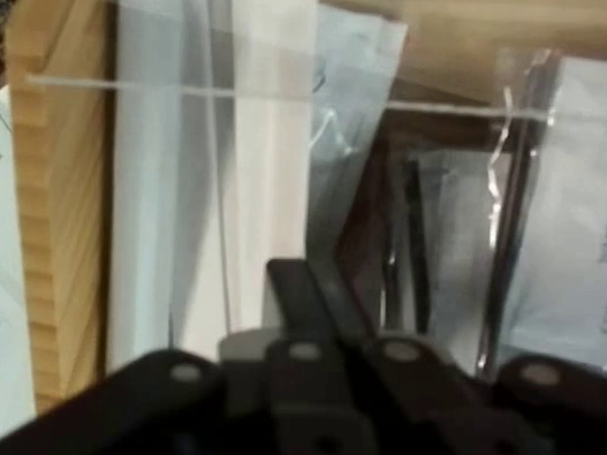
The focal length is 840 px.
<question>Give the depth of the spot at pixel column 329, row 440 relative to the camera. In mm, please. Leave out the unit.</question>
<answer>100</answer>
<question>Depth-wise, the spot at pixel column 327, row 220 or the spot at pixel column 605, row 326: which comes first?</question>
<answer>spot at pixel column 605, row 326</answer>
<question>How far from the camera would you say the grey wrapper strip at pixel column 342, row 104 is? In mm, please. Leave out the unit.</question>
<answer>206</answer>
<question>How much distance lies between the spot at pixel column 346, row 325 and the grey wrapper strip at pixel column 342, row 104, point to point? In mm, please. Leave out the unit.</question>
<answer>77</answer>
